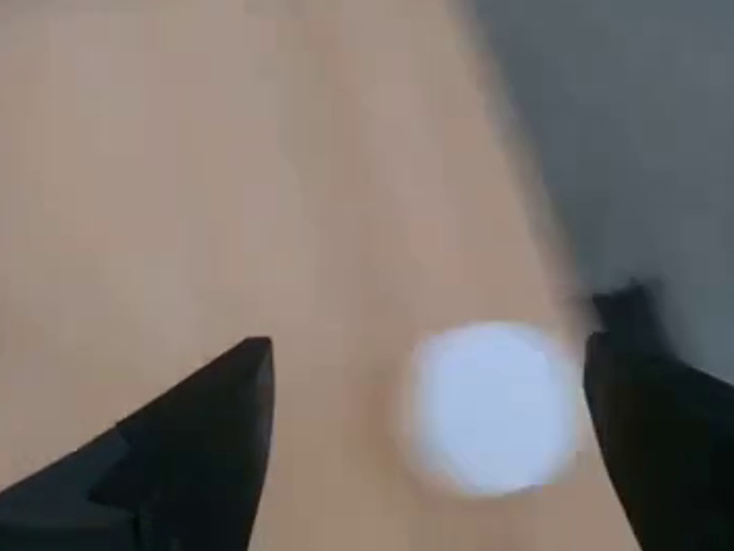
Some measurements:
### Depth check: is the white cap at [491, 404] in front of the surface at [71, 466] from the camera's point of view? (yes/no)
no

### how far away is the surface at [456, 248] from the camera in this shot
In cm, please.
25.2 cm.

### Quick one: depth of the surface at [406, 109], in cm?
It's about 26.1 cm away.

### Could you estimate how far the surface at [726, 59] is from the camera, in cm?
That's 130.5 cm.

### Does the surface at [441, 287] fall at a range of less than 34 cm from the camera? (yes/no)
yes

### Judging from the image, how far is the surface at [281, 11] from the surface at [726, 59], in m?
Best guess: 1.297 m.

